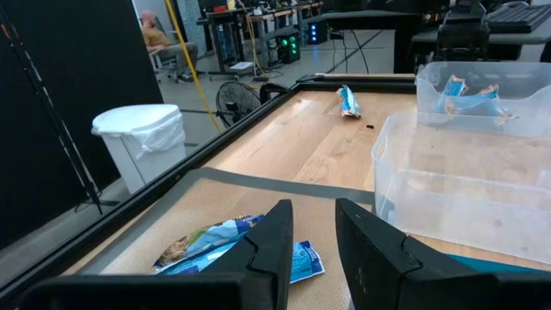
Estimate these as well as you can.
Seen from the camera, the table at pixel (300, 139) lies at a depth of 21.2 in.
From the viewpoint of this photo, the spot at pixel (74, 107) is 72.9 in away.
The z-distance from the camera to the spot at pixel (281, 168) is 18.0 in.
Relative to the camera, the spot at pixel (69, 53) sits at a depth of 70.3 in.
